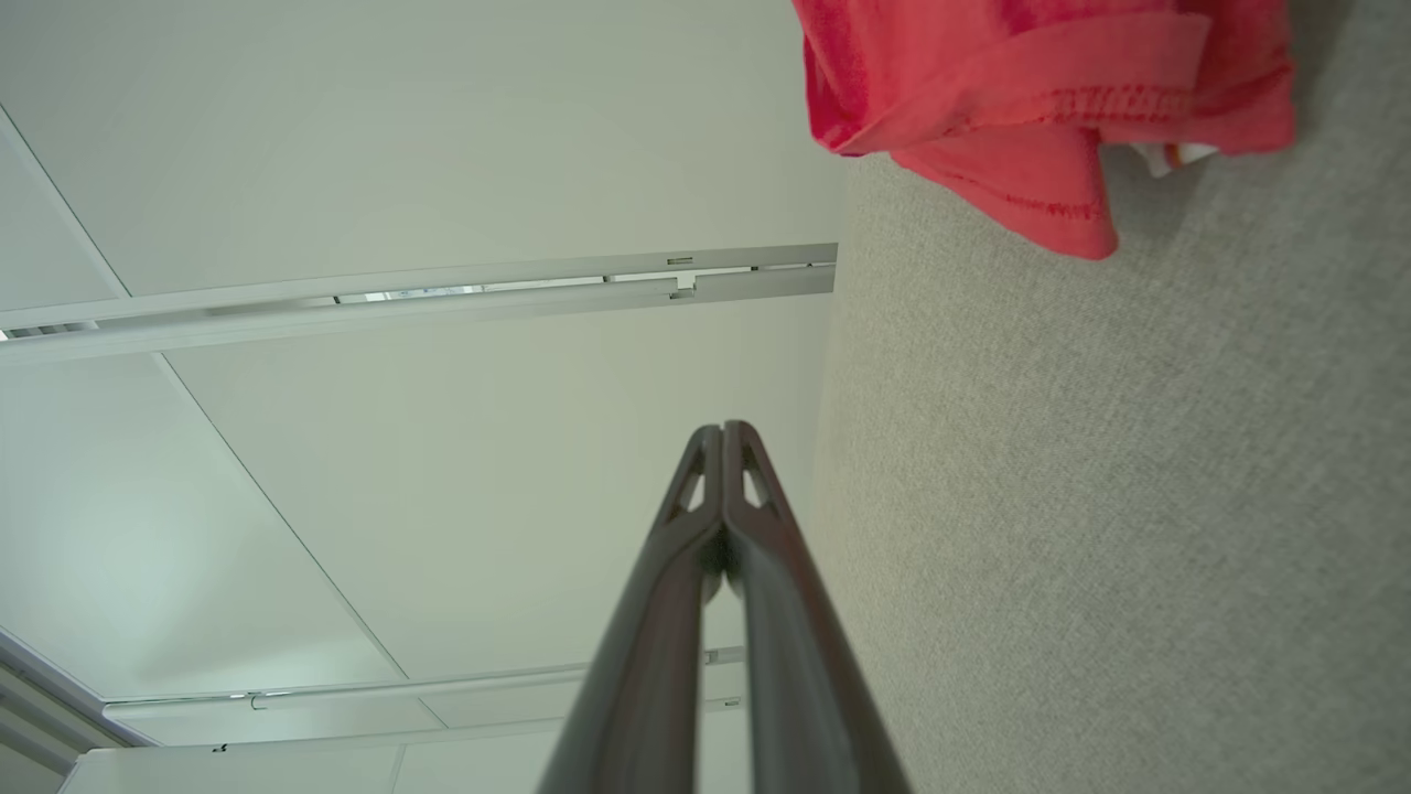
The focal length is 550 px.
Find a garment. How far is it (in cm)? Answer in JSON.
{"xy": [1025, 89], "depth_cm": 10.3}
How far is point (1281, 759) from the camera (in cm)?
11.7
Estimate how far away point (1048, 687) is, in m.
0.20
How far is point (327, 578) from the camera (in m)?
1.05
